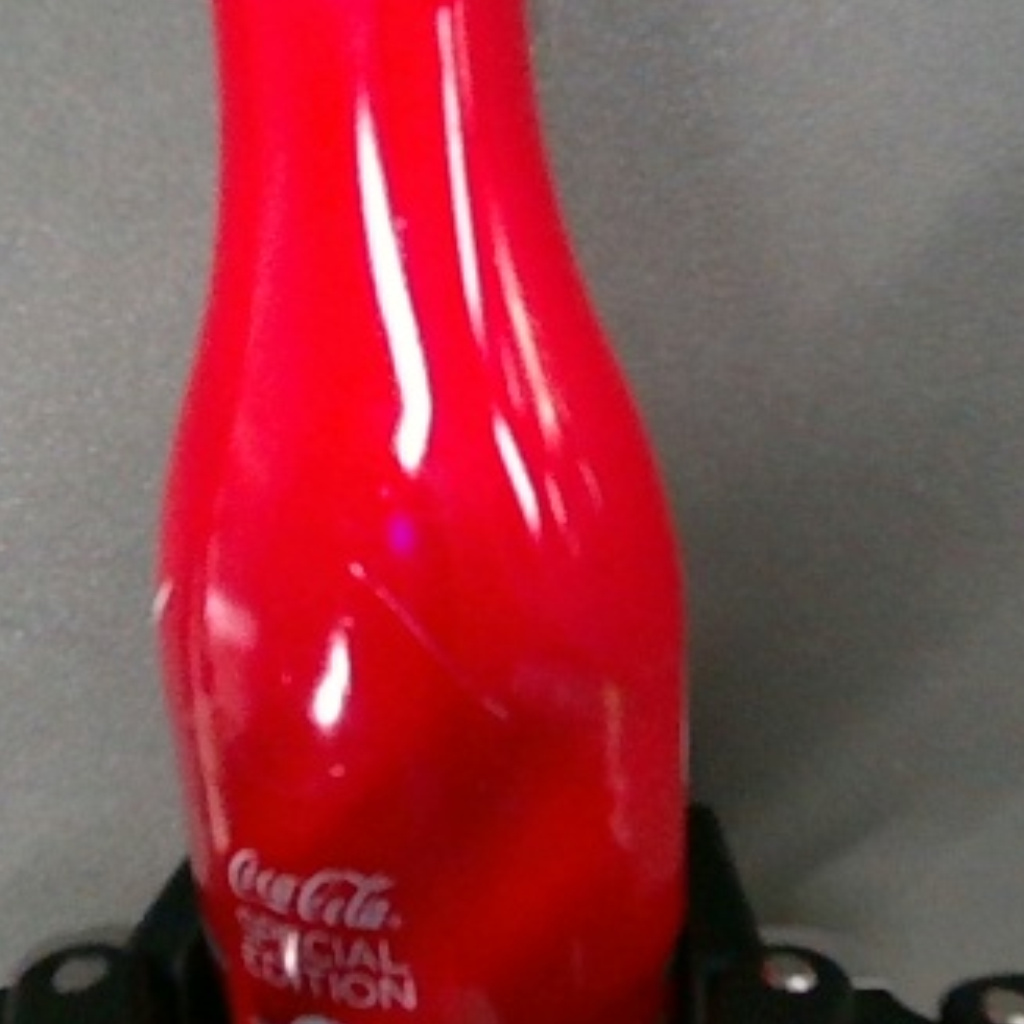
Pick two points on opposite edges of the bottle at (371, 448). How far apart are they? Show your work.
Real size ≈ 4.1 cm
Edges: (176, 452), (646, 443)
Size in the image = √((646 − 176)² + (452 − 443)²) = 470 px
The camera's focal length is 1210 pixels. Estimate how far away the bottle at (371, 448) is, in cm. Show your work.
Distance = focal length × real size ÷ size in the image = 1210 × 4.1 ÷ 470 = 10.6 cm
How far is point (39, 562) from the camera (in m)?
0.146
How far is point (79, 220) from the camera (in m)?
0.136
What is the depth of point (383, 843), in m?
0.102
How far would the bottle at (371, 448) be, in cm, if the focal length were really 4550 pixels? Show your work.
Distance = focal length × real size ÷ size in the image = 4550 × 4.1 ÷ 470 = 39.7 cm
